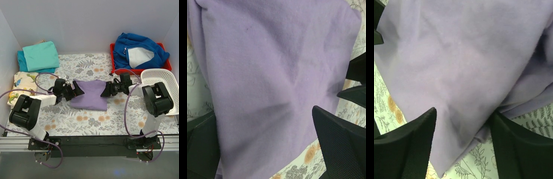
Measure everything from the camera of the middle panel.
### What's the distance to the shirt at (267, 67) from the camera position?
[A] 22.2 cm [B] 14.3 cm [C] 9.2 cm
B

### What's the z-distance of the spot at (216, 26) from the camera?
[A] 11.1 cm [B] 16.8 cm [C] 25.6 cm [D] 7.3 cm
A

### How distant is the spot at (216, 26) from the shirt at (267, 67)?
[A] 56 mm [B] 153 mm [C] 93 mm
A

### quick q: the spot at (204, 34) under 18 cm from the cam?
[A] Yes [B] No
A

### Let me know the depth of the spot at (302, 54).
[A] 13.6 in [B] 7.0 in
B

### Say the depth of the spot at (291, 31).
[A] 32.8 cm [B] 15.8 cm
B

